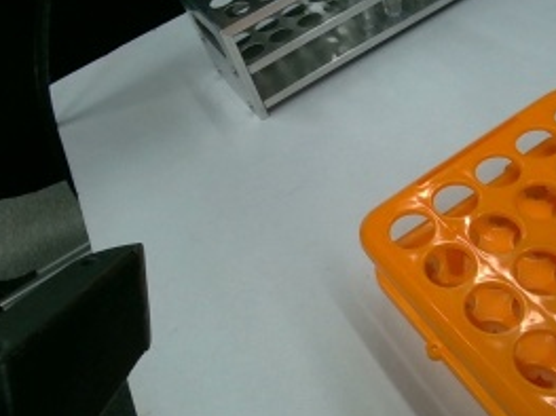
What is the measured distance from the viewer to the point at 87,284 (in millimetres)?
77

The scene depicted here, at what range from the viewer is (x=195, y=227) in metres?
0.297

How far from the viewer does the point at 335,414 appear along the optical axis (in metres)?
0.190

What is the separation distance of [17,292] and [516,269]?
1.471 m

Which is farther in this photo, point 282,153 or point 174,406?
point 282,153

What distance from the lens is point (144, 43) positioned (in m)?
0.504

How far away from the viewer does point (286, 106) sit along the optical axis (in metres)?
0.346

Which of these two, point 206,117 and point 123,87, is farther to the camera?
point 123,87

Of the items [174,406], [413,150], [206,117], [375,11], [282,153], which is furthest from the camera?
[206,117]

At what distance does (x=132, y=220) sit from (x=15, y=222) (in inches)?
60.40

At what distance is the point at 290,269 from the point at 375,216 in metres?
0.074

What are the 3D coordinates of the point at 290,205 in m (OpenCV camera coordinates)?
(0.008, -0.001, 0.280)

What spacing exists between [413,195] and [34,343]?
0.154m

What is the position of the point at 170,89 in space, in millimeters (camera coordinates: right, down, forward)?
(-95, -105, 422)

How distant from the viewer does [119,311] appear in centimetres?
8.4

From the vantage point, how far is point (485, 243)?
166 mm

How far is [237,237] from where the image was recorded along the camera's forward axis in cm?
27.7
